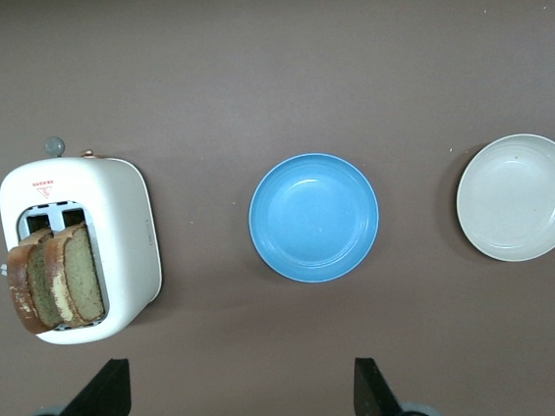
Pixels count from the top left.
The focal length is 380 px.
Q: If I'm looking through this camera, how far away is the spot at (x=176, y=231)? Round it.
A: I'd say 60 cm.
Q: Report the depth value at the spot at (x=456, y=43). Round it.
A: It's 60 cm away.
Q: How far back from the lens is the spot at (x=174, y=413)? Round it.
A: It's about 62 cm away.
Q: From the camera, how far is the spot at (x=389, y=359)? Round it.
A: The depth is 63 cm.
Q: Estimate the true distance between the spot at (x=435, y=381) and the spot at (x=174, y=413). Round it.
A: I'd say 45 cm.
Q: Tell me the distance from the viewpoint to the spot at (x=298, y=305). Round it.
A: 62 cm, roughly.
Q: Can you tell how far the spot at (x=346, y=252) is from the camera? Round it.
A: Depth: 60 cm.
